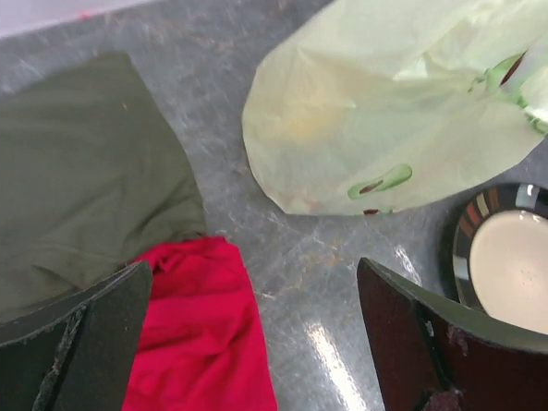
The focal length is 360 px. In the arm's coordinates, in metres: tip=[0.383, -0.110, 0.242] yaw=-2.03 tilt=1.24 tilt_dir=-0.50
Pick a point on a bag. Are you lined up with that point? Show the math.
Bag: pixel (393, 105)
Spot straight below the gripper: (232, 318)
Offset right in the image ≈ 0.093 m
Offset up in the image ≈ 0.114 m
Image right, in the arm's axes = (cos(yaw), sin(yaw)) = (cos(-2.03), sin(-2.03)) = (-0.443, -0.896)
Image up, in the arm's axes = (-sin(yaw), cos(yaw)) = (0.896, -0.443)
Move = offset right × image right + offset up × image up = 0.093 × (-0.443, -0.896) + 0.114 × (0.896, -0.443) = (0.061, -0.134) m
New position = tip + move = (0.383, -0.110) + (0.061, -0.134) = (0.444, -0.244) m
Distance to move = √(0.061² + (-0.134)²) = 0.147 m
Lined up (within 0.02 m)? 0.147 ≥ 0.02, so no
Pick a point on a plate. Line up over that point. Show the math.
Plate: pixel (499, 254)
Spot straight below the gripper: (232, 318)
Offset right in the image ≈ 0.309 m
Offset up in the image ≈ 0.075 m
Image right, in the arm's axes = (cos(yaw), sin(yaw)) = (cos(-2.03), sin(-2.03)) = (-0.443, -0.896)
Image up, in the arm's axes = (-sin(yaw), cos(yaw)) = (0.896, -0.443)
Move = offset right × image right + offset up × image up = 0.309 × (-0.443, -0.896) + 0.075 × (0.896, -0.443) = (-0.070, -0.310) m
New position = tip + move = (0.383, -0.110) + (-0.070, -0.310) = (0.313, -0.420) m
Distance to move = √((-0.070)² + (-0.310)²) = 0.318 m
Lined up already (within 0.02 m)? 0.318 ≥ 0.02, so no
